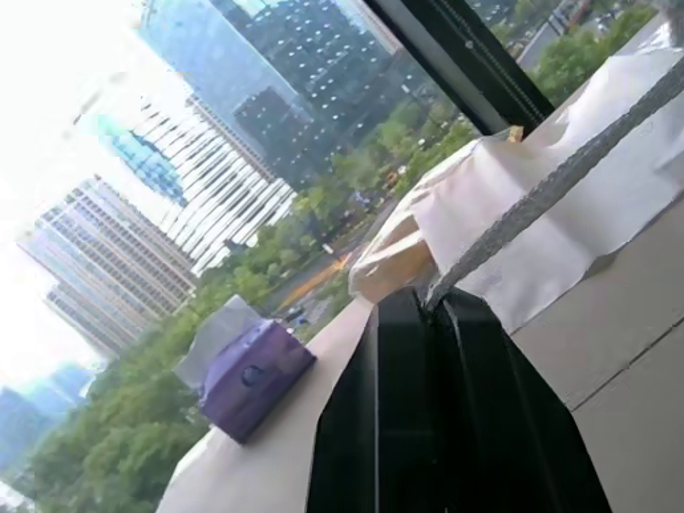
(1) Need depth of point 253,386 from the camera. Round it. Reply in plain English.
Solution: Roughly 56 cm from the viewpoint.
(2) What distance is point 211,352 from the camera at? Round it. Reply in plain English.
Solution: It's 62 cm away.
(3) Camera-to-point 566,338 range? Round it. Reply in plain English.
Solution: Maybe 26 cm.
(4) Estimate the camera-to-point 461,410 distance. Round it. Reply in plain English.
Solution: Roughly 7 cm from the viewpoint.
